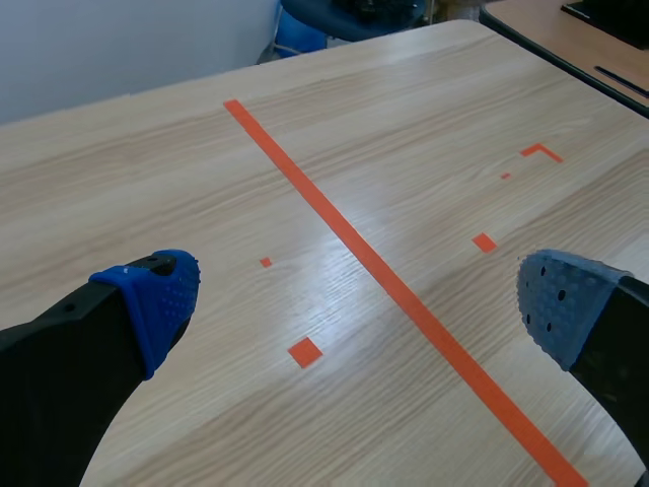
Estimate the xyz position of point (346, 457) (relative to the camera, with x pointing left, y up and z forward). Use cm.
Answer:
(-1.2, -13.9, 26.8)

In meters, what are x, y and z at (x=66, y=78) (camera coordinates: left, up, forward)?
(0.678, 0.447, 1.022)

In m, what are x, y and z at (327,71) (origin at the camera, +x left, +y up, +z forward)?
(0.001, 0.250, 0.554)

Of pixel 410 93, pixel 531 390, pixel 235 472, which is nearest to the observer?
pixel 235 472

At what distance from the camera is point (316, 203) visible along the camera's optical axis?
1.320 ft

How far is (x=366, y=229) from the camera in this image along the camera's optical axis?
390 mm

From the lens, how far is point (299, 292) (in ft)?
1.111

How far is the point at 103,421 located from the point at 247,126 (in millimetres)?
423

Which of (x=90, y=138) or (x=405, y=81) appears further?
(x=405, y=81)

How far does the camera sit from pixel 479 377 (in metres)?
0.312

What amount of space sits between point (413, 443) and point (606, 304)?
9.12 inches

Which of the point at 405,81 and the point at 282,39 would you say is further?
the point at 282,39

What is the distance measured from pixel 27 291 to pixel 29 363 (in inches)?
12.19

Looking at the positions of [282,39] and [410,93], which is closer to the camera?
[410,93]

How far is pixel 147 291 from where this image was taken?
9.1cm

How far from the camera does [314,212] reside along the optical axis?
0.395 m

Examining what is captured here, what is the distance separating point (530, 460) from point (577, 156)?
395 millimetres

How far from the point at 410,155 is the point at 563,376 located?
0.276 m

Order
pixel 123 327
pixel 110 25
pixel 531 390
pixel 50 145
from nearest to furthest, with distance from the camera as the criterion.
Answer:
pixel 123 327 < pixel 531 390 < pixel 50 145 < pixel 110 25

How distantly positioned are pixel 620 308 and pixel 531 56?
0.733 m

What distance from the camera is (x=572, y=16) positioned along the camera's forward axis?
2.594 feet

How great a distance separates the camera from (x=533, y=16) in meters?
0.765

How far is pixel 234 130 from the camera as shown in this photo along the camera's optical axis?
455mm
